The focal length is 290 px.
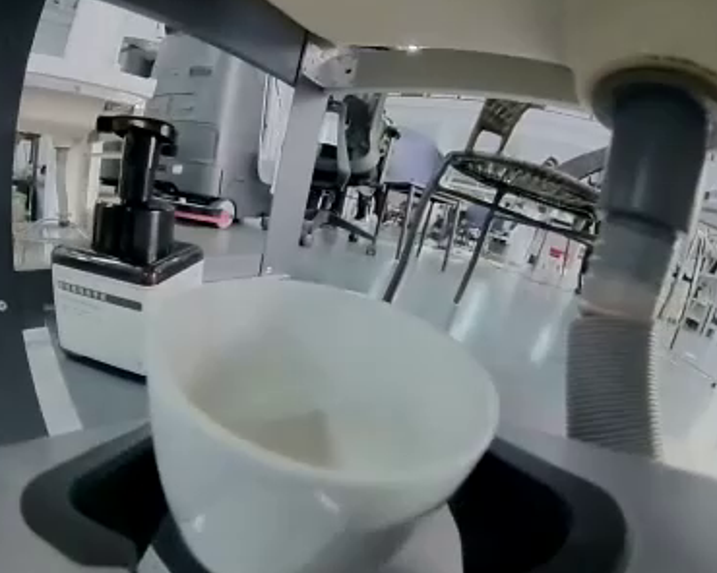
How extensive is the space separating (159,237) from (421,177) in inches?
72.98

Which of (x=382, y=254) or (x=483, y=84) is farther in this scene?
(x=382, y=254)

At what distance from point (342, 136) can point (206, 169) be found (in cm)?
61.8

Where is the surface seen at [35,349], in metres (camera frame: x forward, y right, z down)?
(0.115, -0.198, 0.042)

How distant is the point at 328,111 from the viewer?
120.7 centimetres

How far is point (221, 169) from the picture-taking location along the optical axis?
1133 mm

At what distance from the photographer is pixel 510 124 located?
45.0cm

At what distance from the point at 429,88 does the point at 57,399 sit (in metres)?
0.387

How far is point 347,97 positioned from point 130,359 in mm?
1392

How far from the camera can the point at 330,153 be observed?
4.126 feet

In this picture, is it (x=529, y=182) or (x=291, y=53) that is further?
(x=529, y=182)

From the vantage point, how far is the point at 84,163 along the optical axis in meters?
0.913

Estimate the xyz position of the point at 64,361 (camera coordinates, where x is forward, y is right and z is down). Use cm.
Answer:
(11.8, -16.9, 4.6)

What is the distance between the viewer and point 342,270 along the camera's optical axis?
3.486 feet

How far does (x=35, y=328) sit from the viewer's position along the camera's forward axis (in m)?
0.132

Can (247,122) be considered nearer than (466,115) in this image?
Yes

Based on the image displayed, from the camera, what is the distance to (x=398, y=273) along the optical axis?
68.9 cm

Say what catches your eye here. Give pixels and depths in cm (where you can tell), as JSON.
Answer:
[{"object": "black-and-white juicer", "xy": [124, 283], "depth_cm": 11.1}, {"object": "white cup", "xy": [318, 428]}]
